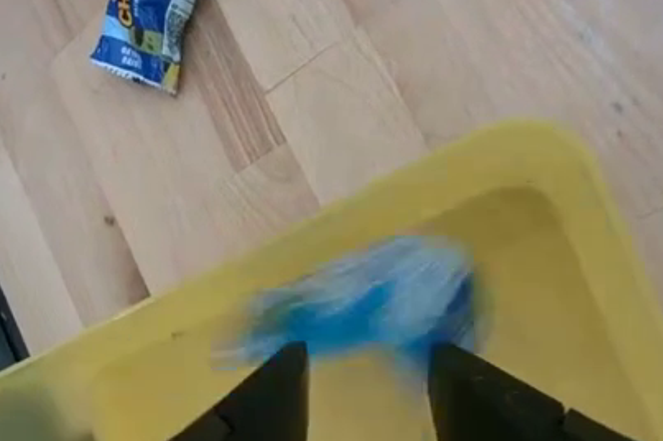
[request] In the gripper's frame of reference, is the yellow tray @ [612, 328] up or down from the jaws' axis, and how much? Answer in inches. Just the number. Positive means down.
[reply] 0.9
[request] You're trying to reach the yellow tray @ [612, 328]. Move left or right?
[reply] right
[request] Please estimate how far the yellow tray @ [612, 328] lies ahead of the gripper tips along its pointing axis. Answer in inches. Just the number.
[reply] 2.3
